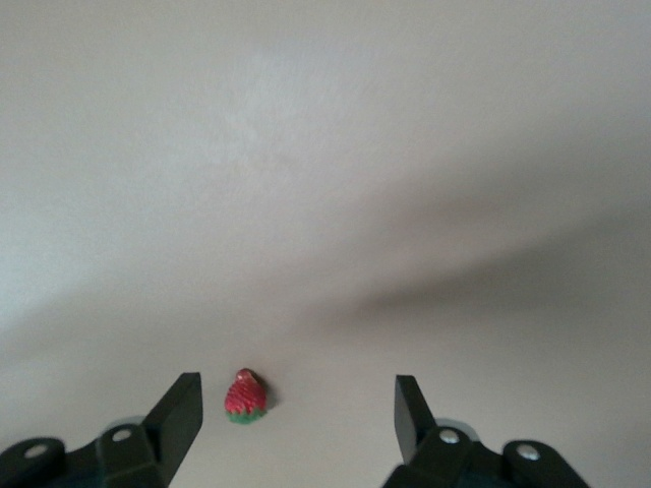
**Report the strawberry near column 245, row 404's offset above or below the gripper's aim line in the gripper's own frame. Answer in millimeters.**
Down: 73mm.

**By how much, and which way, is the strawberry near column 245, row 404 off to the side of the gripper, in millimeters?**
Left: 49mm.

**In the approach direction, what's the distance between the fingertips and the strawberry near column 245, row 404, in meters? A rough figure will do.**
Roughly 0.12m.

